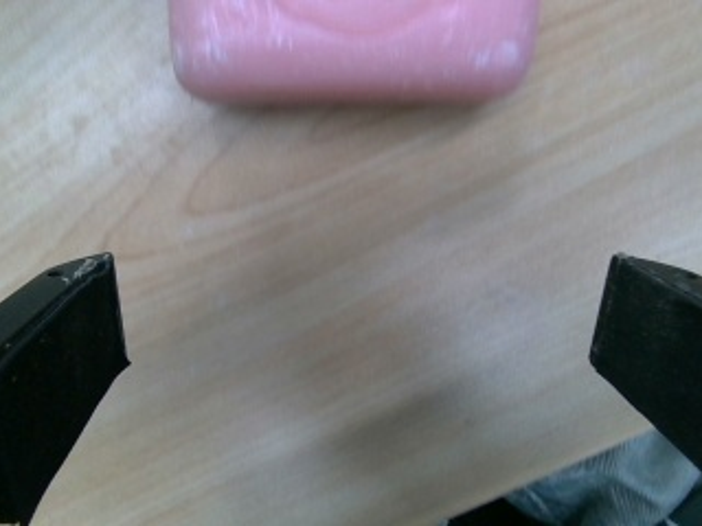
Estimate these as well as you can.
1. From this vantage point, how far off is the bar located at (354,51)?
3.8 inches
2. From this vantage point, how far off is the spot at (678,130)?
5.2 inches
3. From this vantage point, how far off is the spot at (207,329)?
5.4 inches
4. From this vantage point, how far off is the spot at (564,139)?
5.2 inches
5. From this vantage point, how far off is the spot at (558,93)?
5.1 inches
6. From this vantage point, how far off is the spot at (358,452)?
5.9 inches
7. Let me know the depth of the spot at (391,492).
6.0 inches
